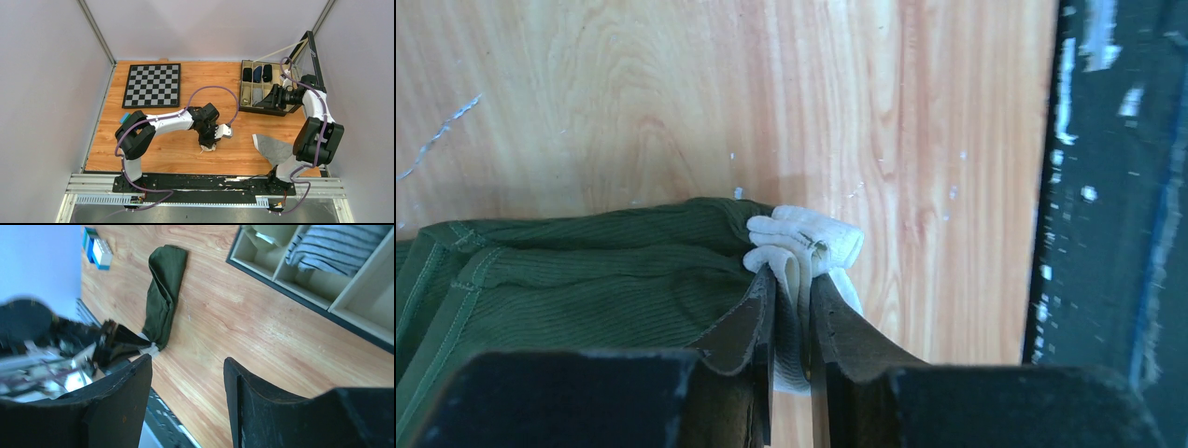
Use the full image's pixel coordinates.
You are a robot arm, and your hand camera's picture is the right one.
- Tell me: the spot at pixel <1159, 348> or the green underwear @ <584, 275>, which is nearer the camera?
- The green underwear @ <584, 275>
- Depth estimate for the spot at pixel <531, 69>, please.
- 136 millimeters
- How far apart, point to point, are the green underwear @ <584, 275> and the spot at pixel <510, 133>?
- 56 millimeters
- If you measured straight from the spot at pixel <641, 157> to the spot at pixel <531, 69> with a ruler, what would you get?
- 45 millimeters
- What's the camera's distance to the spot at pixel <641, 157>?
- 151 millimeters
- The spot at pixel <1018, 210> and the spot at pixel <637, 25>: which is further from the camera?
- The spot at pixel <1018, 210>
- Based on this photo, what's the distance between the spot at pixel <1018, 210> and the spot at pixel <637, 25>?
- 178 millimeters
